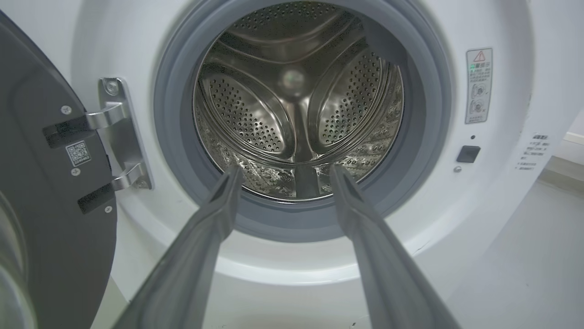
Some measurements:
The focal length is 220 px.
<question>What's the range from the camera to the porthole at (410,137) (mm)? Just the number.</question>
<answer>293</answer>
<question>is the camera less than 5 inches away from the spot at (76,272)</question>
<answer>No.</answer>
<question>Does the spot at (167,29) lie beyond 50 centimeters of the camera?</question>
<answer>No.</answer>
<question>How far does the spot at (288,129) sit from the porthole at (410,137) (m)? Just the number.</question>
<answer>0.429</answer>
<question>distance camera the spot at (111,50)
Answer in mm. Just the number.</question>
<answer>221</answer>
